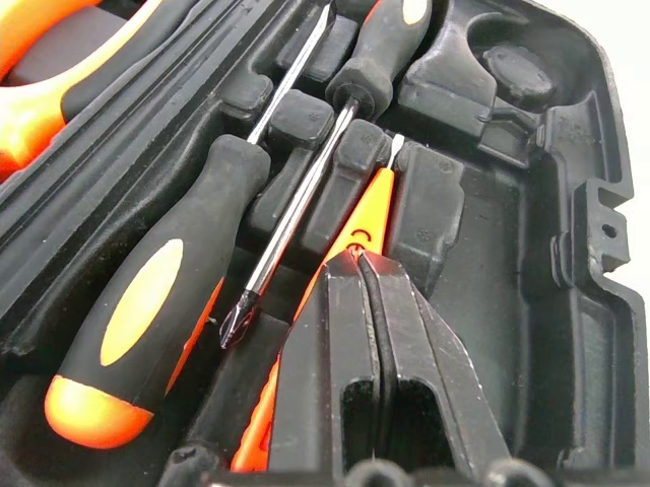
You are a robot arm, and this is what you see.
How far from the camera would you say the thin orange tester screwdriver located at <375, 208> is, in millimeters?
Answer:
It's 114 mm away.
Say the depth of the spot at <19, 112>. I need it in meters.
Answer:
Roughly 0.10 m from the viewpoint.
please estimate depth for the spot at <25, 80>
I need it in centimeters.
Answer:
About 12 cm.
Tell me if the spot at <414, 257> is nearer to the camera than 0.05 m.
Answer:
nope
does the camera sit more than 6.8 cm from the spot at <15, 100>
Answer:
yep
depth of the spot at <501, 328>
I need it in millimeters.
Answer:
Its depth is about 120 mm.
